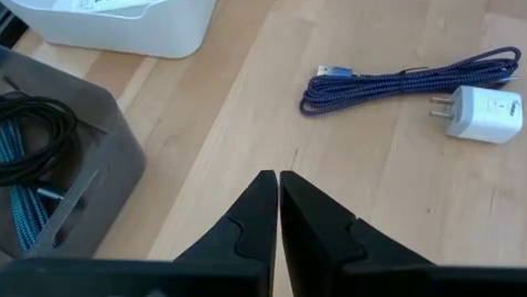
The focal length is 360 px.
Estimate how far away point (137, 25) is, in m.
0.300
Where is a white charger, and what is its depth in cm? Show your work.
Pixel: (483, 110)
Opposite edges: (473, 139), (480, 88)
Span in the image = √((480 - 473)² + (139 - 88)²) = 51 px
Physical span ≈ 3.7 cm
Depth = focal length · physical span / span in the image = 360 · 3.7 / 51 = 26.1 cm
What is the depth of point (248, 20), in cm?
35.2
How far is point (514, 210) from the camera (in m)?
0.249
